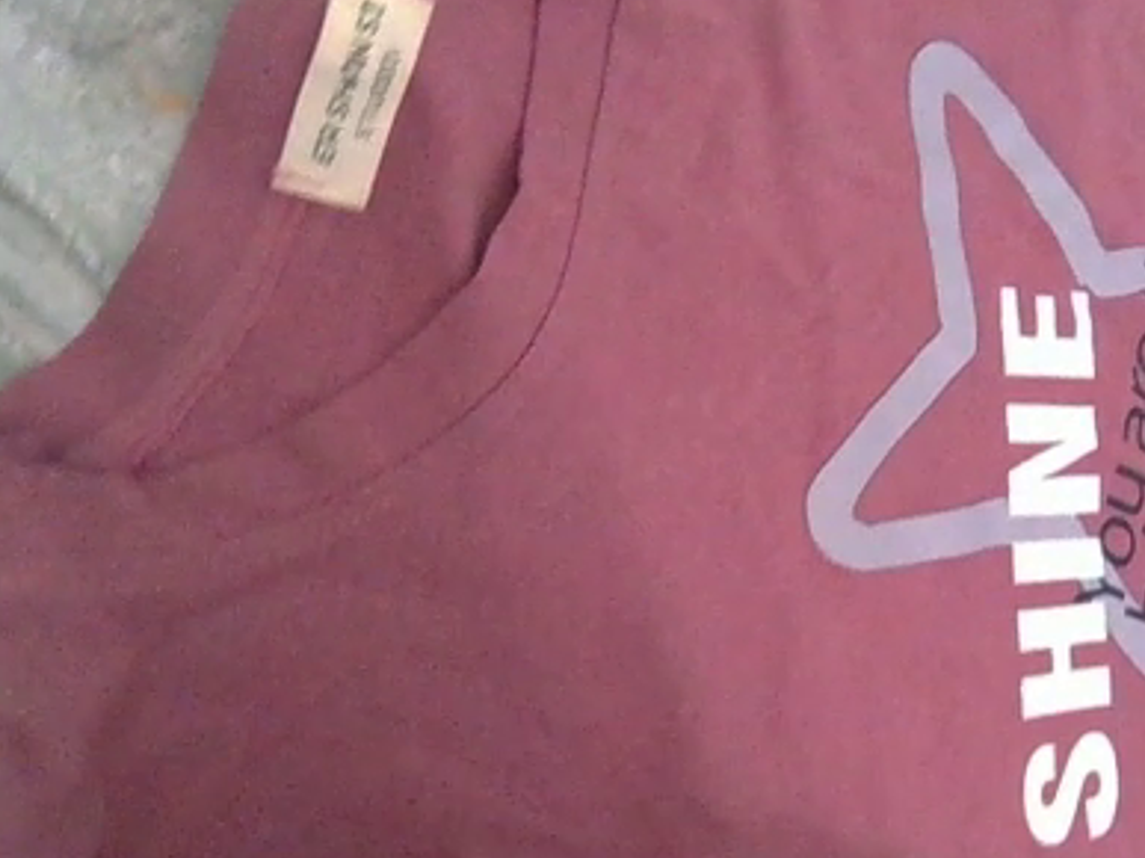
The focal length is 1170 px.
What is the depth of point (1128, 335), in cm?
32.1
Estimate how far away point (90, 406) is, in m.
0.20
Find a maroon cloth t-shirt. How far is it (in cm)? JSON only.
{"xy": [936, 412], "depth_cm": 28.6}
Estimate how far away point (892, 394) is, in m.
0.28
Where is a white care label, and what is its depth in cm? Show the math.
Pixel: (353, 93)
Opposite edges: (307, 77), (397, 105)
Size in pixels = √((397 - 307)² + (105 - 77)²) = 94 px
Physical size ≈ 1.7 cm
Depth = focal length · physical size / size in pixels = 1170 · 1.7 / 94 = 21.2 cm
